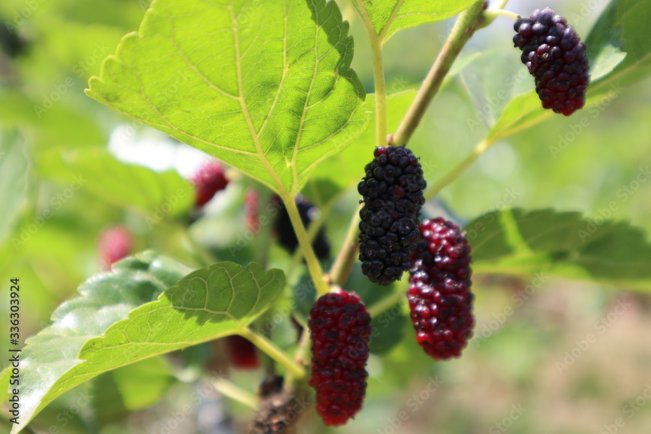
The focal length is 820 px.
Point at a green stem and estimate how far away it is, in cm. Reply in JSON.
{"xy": [306, 246], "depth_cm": 14.8}
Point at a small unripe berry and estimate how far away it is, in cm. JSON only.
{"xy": [339, 354], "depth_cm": 14.2}
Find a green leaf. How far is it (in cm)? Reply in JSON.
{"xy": [118, 180], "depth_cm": 20.6}
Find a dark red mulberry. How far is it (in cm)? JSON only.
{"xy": [441, 290], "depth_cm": 14.4}
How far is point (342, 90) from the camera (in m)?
0.134
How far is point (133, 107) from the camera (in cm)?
12.8
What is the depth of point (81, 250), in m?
0.285
